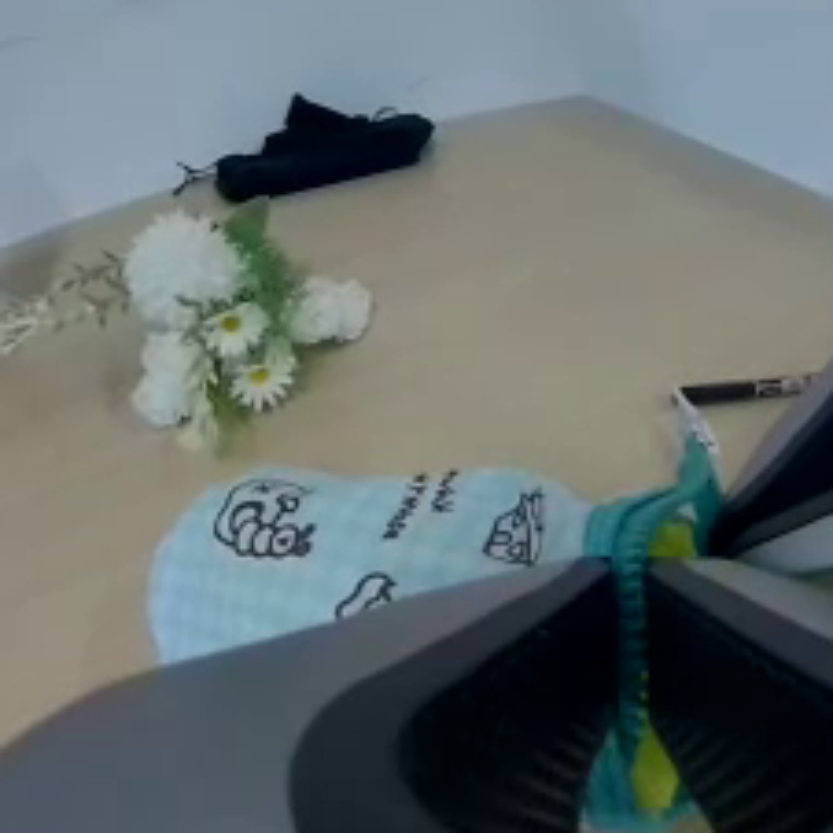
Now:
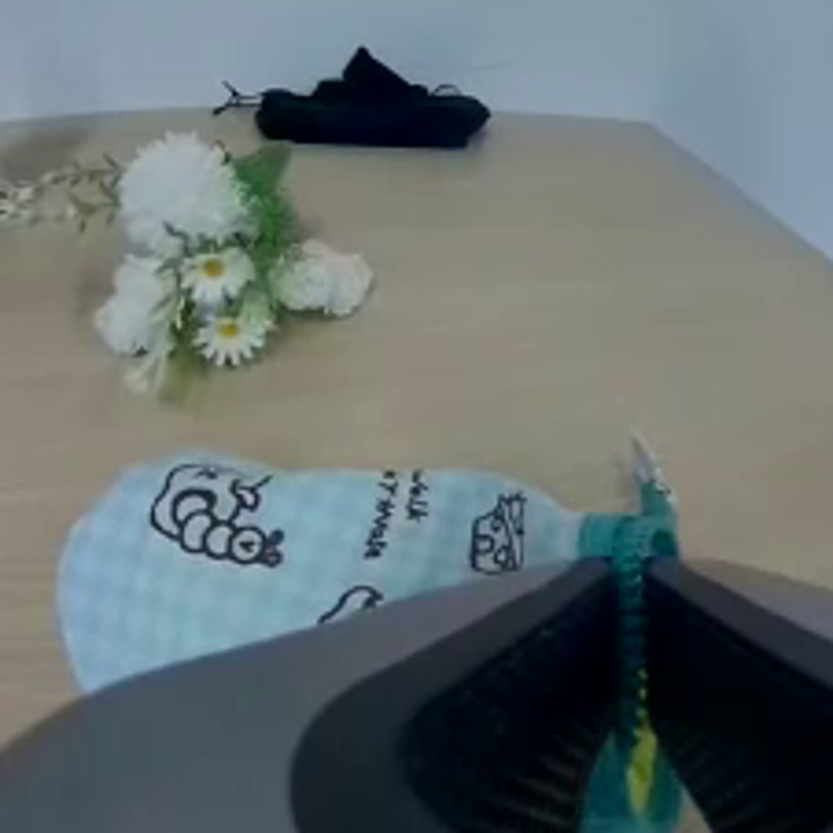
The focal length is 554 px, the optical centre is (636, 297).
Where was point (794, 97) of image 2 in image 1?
[715, 35]
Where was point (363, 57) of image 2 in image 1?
[299, 102]
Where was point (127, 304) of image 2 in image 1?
[159, 378]
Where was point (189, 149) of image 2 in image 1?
[180, 225]
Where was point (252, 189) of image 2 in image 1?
[245, 246]
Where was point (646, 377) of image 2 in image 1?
[641, 322]
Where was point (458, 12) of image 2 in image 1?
[377, 38]
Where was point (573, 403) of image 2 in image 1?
[581, 360]
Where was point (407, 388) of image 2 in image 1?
[432, 385]
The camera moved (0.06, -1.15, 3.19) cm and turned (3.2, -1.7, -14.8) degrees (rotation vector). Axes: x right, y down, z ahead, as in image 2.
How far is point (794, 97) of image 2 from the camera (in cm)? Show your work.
In image 1: (715, 35)
Lens distortion: too large to triangulate
Estimated depth ≈ 101.3 cm
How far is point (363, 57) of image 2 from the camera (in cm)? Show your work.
In image 1: (299, 102)
Lens distortion: too large to triangulate
Estimated depth ≈ 60.1 cm
